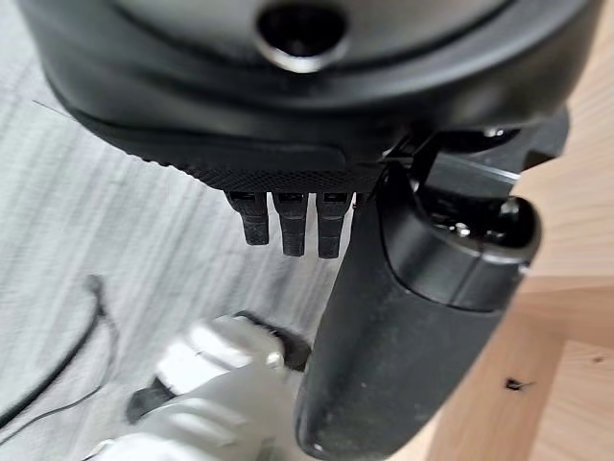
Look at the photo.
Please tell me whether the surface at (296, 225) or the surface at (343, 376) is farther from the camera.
the surface at (296, 225)
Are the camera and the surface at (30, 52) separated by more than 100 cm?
no
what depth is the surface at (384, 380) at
6.6 cm
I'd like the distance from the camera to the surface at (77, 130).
54.7 cm
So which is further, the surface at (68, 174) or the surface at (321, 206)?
the surface at (68, 174)
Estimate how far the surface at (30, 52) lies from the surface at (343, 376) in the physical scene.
83.3 cm
